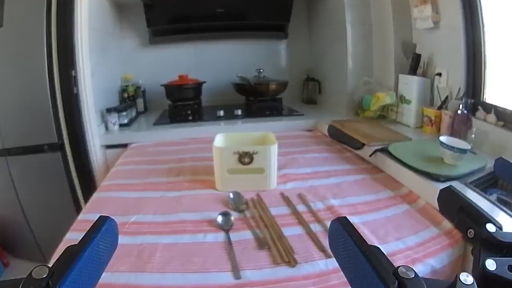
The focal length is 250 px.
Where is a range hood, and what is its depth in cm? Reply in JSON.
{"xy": [205, 9], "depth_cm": 129.1}
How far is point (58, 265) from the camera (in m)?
0.067
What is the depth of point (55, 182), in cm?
103.6
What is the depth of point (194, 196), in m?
0.628
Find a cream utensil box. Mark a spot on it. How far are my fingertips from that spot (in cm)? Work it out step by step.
Where the fingertips would meet: at (221, 211), depth ≈ 13.1 cm
Cream utensil box: at (245, 159), depth ≈ 61.2 cm
Forward = object depth − fingertip depth = 61.2 − 13.1 = 48.1 cm
Right of the fingertips ≈ 5.8 cm
Down from the fingertips ≈ -0.4 cm
Straight-line distance = √(forward² + right² + down²) = √(48.1² + 5.8² + (-0.4)²) = 48.5 cm
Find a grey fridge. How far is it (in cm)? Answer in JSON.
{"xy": [27, 193], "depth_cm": 104.3}
